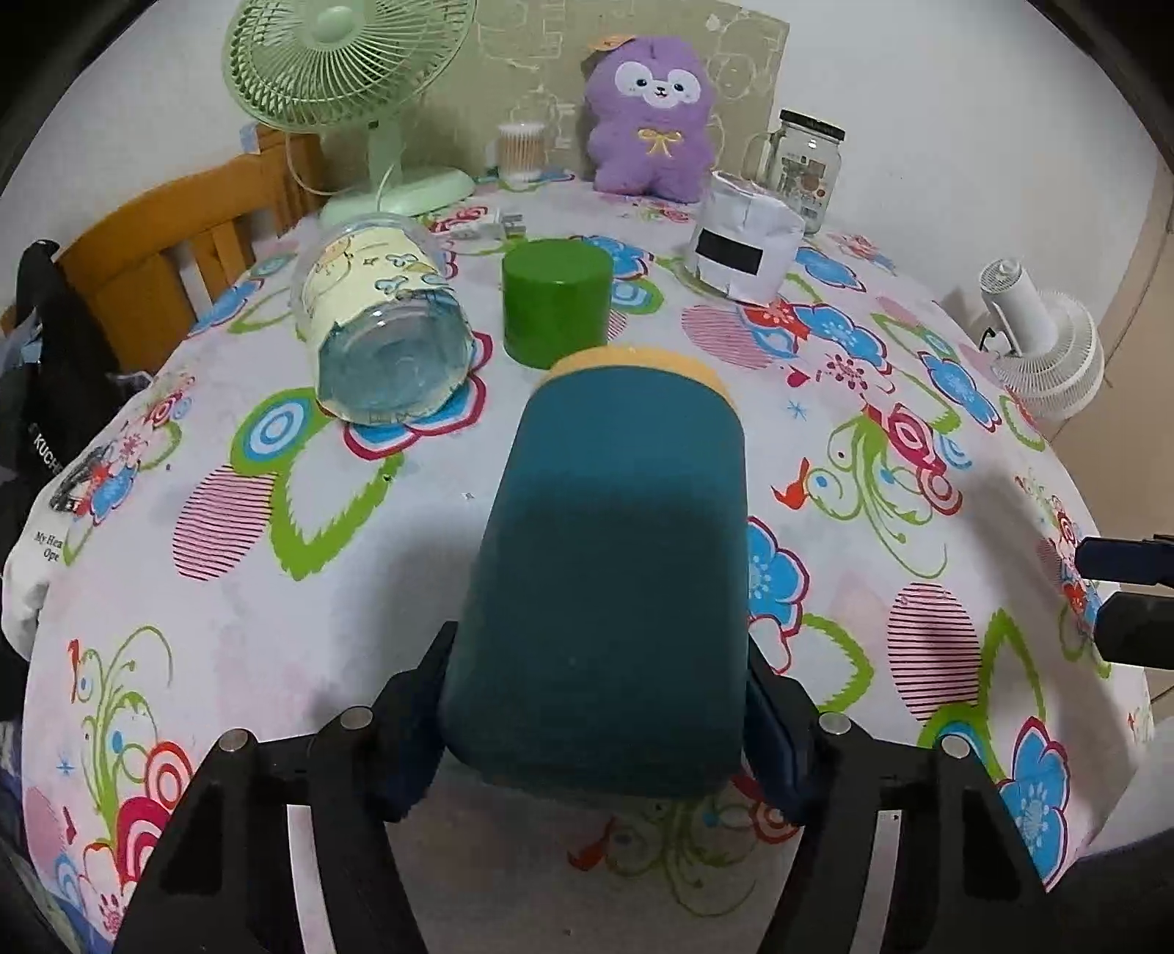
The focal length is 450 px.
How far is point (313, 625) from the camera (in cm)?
12.2
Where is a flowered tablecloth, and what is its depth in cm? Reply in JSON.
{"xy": [916, 456], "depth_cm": 19.1}
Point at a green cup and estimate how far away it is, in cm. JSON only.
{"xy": [555, 301], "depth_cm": 17.0}
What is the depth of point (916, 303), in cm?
33.1
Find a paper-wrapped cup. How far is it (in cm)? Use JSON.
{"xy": [742, 245], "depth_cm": 22.4}
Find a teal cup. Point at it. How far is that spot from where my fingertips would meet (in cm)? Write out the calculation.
Where the fingertips would meet: at (590, 629), depth ≈ 13.1 cm
Teal cup: at (608, 557), depth ≈ 8.5 cm
Forward = object depth − fingertip depth = 8.5 − 13.1 = -4.6 cm
Right of the fingertips ≈ 0.4 cm
Down from the fingertips ≈ -2.6 cm
Distance = √(forward² + right² + down²) = √((-4.6)² + 0.4² + (-2.6)²) = 5.3 cm
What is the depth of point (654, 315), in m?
0.236
